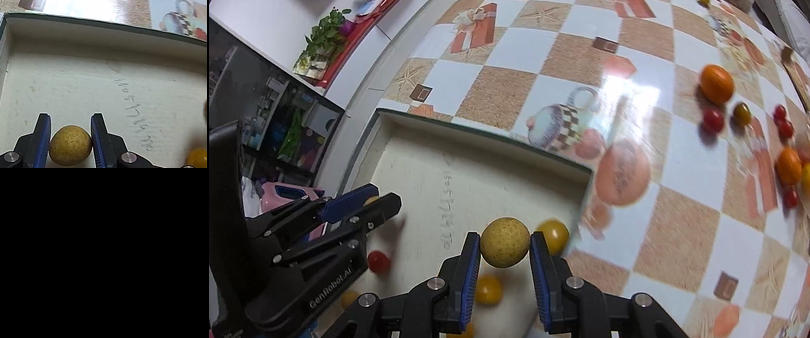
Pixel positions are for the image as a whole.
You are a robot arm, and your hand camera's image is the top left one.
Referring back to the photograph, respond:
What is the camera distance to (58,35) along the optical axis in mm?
151

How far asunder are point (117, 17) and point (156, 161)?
136mm

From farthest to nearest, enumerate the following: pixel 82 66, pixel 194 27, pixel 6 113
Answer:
pixel 194 27
pixel 82 66
pixel 6 113

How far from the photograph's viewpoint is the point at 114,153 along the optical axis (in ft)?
0.290

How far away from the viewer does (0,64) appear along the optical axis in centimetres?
12.9

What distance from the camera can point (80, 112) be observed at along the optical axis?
0.488 ft

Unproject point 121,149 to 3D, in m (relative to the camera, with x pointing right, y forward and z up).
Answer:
(0.009, 0.092, -0.032)

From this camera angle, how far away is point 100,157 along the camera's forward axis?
0.284 ft

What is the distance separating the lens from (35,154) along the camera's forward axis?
8.1 centimetres

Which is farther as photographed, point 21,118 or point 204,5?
point 204,5

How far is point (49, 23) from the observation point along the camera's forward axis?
0.449 feet

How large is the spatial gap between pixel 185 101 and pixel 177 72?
0.028m

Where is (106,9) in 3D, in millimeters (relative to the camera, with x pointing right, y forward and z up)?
(4, 188, 74)

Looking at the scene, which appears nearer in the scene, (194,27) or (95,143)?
(95,143)

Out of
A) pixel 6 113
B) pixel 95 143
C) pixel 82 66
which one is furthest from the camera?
pixel 82 66

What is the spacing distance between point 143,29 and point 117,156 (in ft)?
0.324

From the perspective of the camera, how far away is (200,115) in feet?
0.562

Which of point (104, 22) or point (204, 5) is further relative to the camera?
point (204, 5)

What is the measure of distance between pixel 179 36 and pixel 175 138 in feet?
0.280

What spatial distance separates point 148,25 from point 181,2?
67 mm

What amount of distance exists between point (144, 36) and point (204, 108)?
3.62 inches

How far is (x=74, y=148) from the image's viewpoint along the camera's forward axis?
4.29 inches

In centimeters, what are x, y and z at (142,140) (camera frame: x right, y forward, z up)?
(3.2, 15.3, -4.5)
